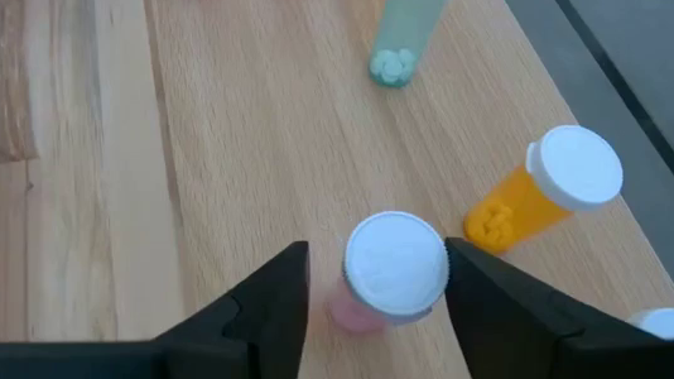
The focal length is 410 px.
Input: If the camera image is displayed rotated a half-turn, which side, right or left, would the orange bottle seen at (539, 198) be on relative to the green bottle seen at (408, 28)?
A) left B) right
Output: A
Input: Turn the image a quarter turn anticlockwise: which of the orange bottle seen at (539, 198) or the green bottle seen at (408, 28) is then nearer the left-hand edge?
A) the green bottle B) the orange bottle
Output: A
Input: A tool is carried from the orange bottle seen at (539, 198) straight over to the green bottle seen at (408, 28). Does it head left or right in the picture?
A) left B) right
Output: A
